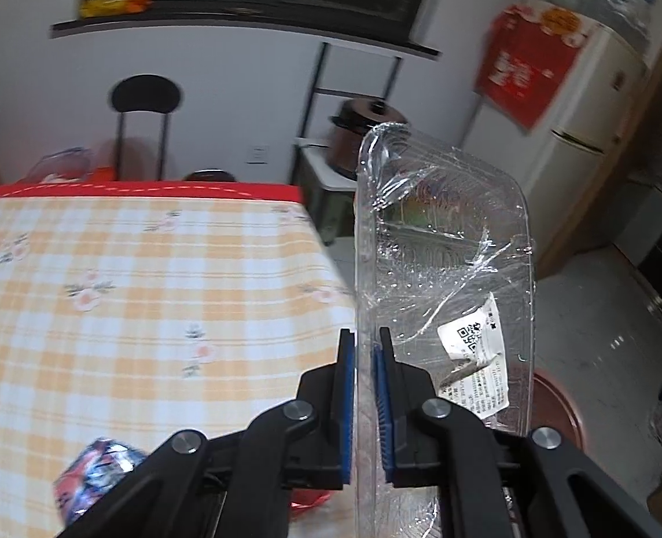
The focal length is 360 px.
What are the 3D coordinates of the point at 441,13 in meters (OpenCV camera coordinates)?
(0.458, -1.110, 1.203)

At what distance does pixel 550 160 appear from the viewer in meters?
1.178

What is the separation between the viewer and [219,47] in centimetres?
107.9

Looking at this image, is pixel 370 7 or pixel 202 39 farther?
pixel 370 7

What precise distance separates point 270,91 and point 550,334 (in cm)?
176.0

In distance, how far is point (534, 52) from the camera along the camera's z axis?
1.102m

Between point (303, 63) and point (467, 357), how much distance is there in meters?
1.389

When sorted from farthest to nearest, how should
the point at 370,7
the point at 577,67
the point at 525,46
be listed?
the point at 370,7 > the point at 525,46 > the point at 577,67

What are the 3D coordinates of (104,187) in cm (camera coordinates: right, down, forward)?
(-40.7, -13.7, 53.2)

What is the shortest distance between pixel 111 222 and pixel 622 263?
3438mm

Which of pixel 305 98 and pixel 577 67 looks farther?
pixel 305 98

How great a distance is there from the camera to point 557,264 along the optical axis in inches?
71.76

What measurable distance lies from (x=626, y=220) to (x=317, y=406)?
3.282 m

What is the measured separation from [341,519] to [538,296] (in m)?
1.889

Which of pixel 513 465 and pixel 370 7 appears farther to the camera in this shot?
pixel 370 7

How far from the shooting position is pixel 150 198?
1.760 ft

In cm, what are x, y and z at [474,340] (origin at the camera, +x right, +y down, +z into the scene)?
(6.5, 3.3, 15.1)

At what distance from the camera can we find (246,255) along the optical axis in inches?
19.60

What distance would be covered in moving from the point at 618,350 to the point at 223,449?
2365 mm

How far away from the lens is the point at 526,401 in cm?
15.1

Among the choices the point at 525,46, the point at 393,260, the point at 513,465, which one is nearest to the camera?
the point at 513,465

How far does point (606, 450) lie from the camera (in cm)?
111.1

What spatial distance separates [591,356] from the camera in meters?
1.519
